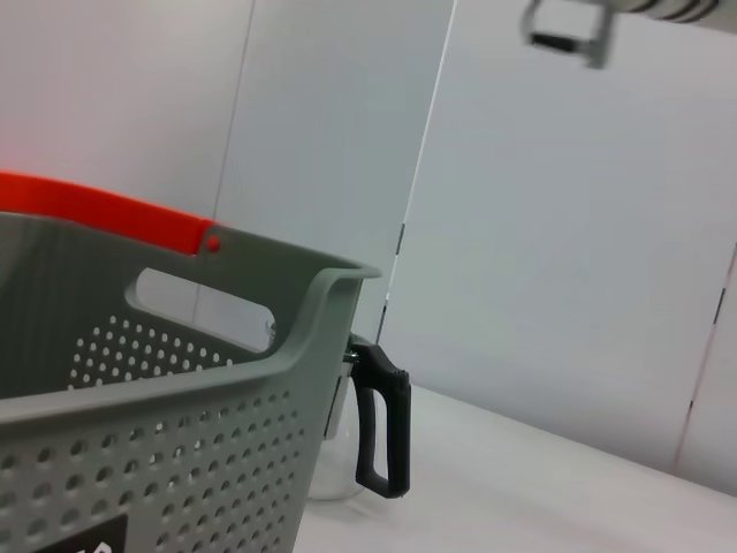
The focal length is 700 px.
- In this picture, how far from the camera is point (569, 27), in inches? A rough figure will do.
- 34 inches.
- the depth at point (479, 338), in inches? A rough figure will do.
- 36 inches.
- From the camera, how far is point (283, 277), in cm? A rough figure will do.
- 38 centimetres.
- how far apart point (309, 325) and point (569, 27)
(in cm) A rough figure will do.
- 72 centimetres.
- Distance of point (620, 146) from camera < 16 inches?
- No.
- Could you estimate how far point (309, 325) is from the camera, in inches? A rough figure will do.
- 11 inches.
